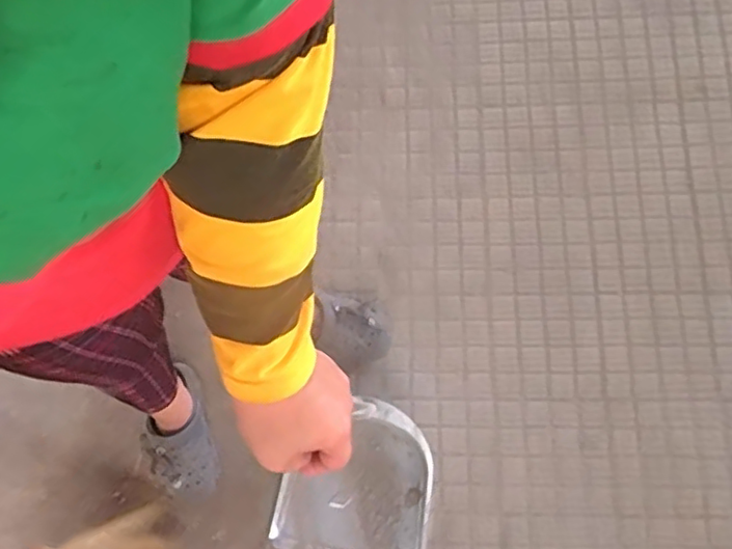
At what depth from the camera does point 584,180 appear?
1.371 m

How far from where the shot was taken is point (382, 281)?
132.6 centimetres

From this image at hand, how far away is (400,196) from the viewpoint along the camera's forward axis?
1364 millimetres

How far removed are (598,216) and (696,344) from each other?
31.5cm

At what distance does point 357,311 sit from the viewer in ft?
4.043

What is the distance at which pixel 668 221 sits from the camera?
1.355 meters

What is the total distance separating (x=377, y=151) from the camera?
139.2 cm

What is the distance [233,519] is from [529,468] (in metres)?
0.567

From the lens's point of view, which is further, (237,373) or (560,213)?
(560,213)

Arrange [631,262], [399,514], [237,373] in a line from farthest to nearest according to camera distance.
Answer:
[631,262]
[399,514]
[237,373]

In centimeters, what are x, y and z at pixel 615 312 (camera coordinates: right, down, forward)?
(49.5, 7.7, 129.4)

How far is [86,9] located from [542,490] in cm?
119.4

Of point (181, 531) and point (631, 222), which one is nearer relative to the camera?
point (181, 531)

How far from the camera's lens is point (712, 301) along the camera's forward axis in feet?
4.297

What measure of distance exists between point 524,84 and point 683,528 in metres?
0.949

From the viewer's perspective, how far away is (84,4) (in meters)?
0.183

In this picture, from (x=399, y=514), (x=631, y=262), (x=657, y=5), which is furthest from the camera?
(x=657, y=5)

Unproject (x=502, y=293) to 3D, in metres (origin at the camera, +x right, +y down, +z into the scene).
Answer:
(0.272, 0.038, 1.296)

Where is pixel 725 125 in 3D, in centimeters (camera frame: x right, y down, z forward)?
(77.8, -32.4, 142.4)

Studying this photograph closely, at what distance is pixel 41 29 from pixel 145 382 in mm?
863

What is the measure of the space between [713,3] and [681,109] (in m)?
0.294

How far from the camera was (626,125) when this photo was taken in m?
1.420

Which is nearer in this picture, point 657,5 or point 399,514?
point 399,514
